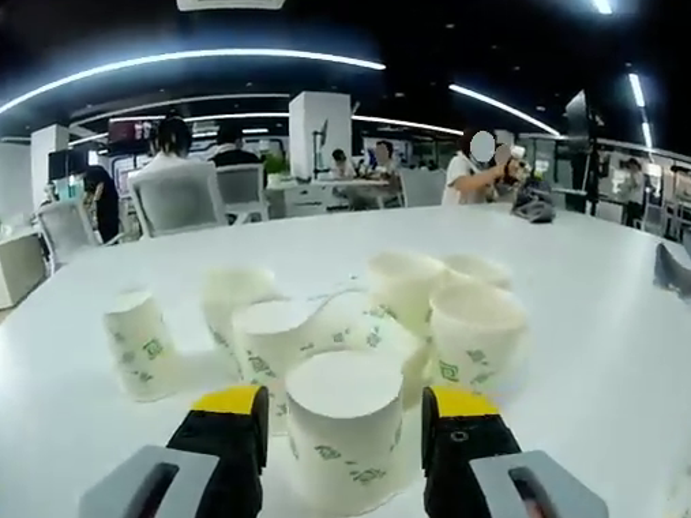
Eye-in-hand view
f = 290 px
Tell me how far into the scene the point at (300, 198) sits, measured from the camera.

254.4 centimetres

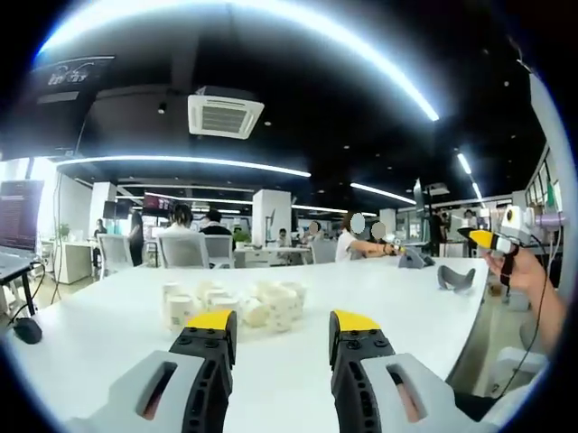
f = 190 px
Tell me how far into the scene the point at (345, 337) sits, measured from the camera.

7.6 centimetres

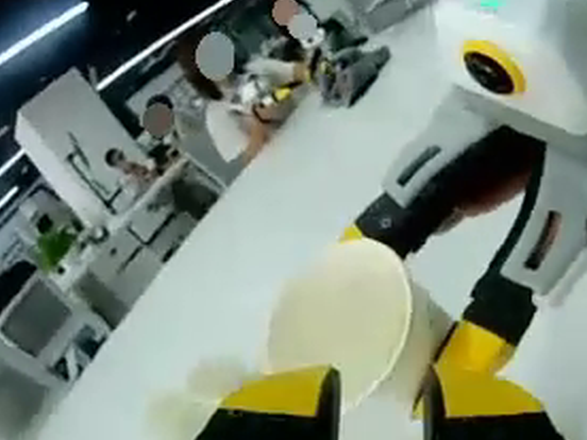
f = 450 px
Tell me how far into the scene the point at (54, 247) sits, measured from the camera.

295.4 centimetres

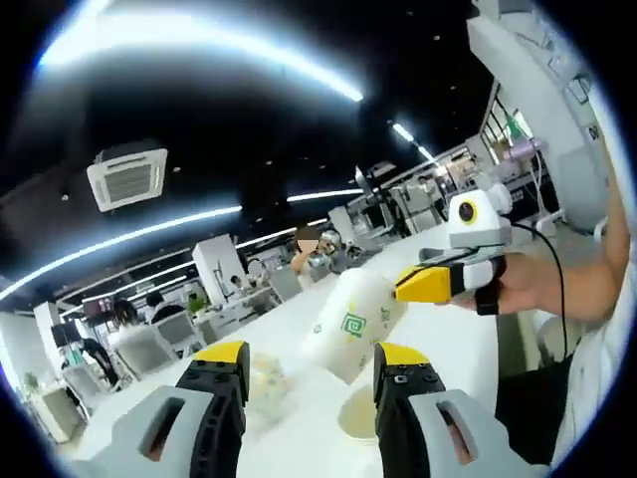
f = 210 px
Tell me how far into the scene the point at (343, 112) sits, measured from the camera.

255.5 centimetres

